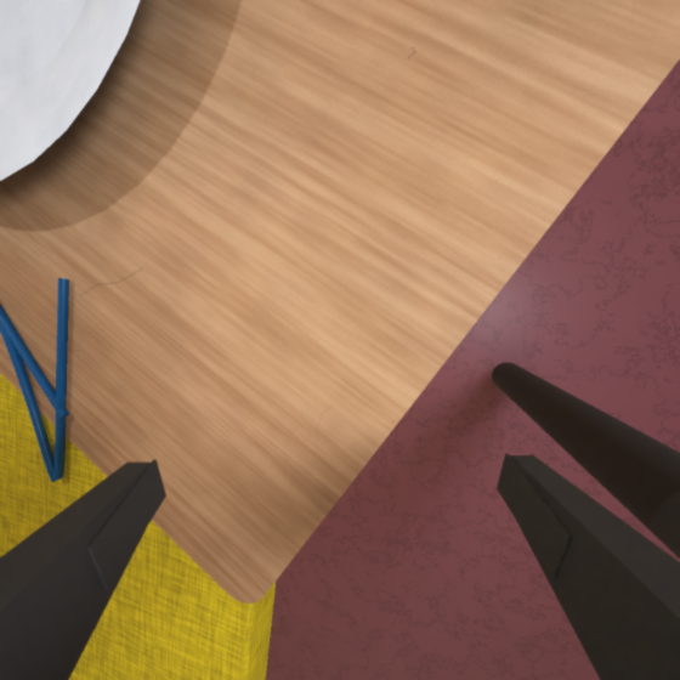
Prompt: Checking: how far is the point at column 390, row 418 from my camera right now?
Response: ~119 millimeters

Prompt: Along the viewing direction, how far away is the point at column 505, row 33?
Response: ~97 millimeters

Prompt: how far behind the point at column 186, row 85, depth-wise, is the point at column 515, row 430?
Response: ~830 millimeters

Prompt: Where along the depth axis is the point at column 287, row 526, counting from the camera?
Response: ~136 millimeters

